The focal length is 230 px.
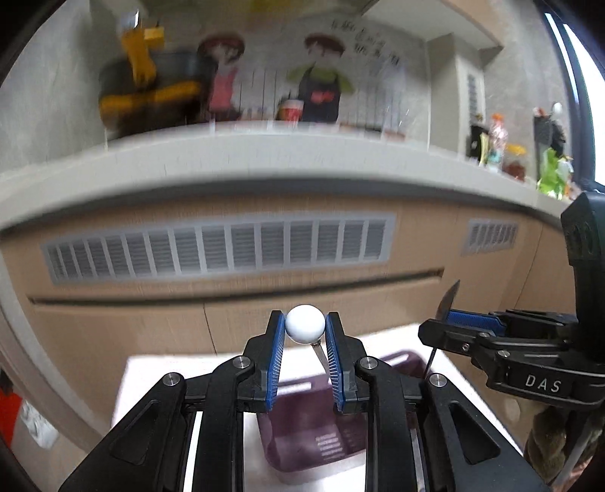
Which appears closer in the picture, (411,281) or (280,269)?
(280,269)

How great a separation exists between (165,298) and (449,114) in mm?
1136

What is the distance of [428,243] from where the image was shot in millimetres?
366

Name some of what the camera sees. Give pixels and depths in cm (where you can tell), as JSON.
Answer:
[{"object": "white ball-ended utensil", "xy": [305, 324], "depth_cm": 11.5}, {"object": "purple organizer", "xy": [321, 428], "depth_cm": 22.9}, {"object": "white towel", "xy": [151, 379]}]

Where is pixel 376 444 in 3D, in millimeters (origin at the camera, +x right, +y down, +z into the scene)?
(19, 49, 44)

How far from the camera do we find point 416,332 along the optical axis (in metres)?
0.411

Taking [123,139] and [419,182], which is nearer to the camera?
[419,182]

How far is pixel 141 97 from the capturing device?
28.2 cm

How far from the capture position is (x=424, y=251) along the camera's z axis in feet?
1.218

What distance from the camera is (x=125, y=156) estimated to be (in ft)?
0.608

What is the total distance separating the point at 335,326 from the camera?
106mm

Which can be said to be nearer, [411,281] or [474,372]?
[411,281]

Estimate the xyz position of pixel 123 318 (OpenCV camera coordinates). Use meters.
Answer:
(-0.292, 0.101, 0.284)

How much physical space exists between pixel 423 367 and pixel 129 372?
0.433 meters

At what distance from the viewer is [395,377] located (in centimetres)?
7.0

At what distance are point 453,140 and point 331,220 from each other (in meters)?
0.845

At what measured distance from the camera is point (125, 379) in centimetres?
25.5

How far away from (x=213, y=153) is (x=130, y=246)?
0.560 ft
